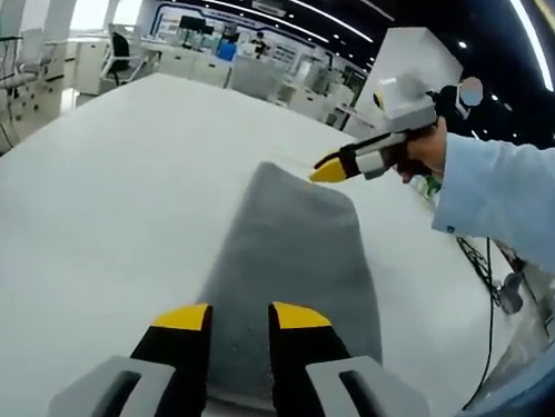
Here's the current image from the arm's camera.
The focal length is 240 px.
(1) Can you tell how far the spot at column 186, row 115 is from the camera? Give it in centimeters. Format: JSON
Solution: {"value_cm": 51.8}
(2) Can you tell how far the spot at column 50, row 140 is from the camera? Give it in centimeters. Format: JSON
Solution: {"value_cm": 24.0}
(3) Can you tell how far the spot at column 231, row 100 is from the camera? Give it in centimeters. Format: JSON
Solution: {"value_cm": 80.3}
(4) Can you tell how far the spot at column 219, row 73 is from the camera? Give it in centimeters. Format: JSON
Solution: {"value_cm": 231.1}
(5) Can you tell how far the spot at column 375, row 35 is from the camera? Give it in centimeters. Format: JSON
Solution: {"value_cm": 407.8}
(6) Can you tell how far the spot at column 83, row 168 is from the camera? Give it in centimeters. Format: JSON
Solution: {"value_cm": 23.8}
